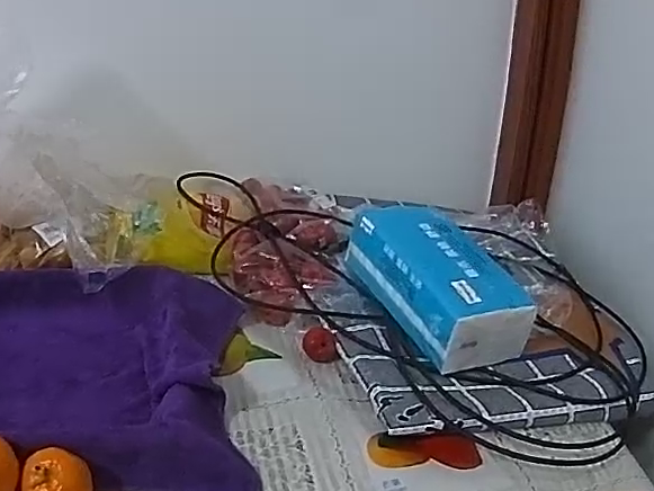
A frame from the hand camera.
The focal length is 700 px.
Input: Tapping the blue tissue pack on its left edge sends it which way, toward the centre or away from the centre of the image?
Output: Away from the centre.
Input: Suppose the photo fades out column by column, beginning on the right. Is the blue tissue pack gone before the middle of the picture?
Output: Yes.
